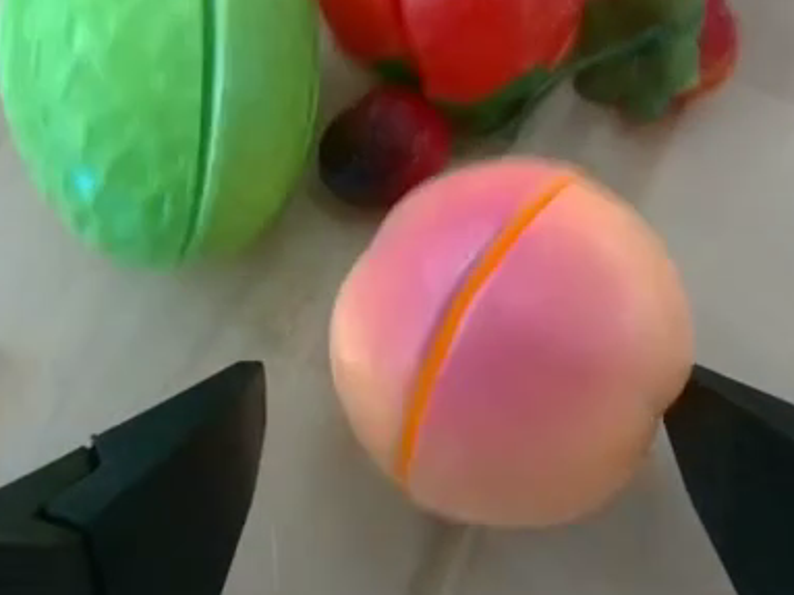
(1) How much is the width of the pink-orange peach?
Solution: 0.048 m
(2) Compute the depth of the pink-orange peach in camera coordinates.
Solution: 0.086 m
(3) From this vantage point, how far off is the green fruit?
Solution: 0.093 m
